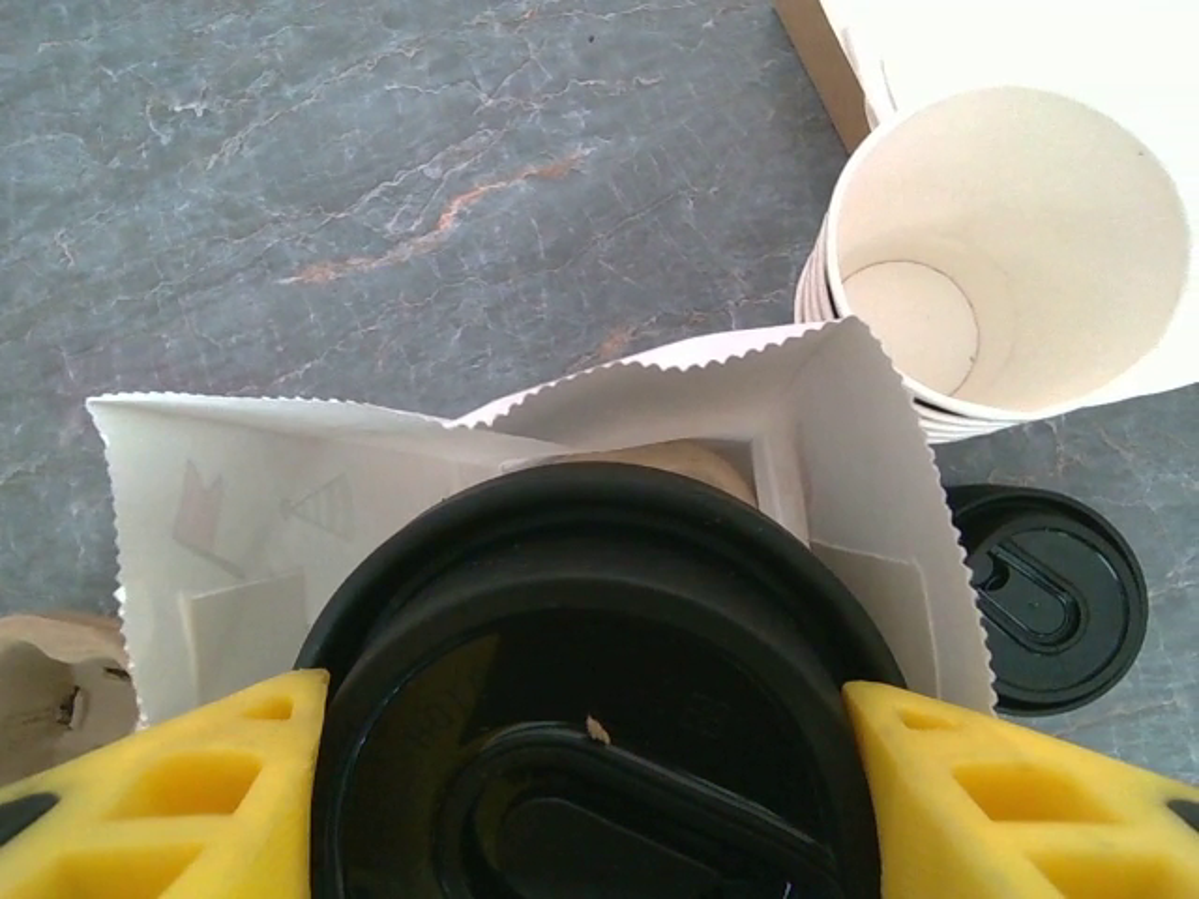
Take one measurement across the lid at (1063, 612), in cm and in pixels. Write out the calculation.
Real span ≈ 8.2 cm
Endpoints: (1033, 489), (1086, 703)
Span in the image = √((1086 − 1033)² + (703 − 489)²) = 220 px
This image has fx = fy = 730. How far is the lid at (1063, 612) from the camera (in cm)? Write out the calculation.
Depth = focal length × real span / span in the image = 730 × 8.2 / 220 = 27.2 cm
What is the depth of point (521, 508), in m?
0.093
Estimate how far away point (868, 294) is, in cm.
28.5
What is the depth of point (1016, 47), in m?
0.334
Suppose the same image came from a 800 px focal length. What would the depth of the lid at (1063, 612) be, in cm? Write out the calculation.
Depth = focal length × real span / span in the image = 800 × 8.2 / 220 = 29.8 cm
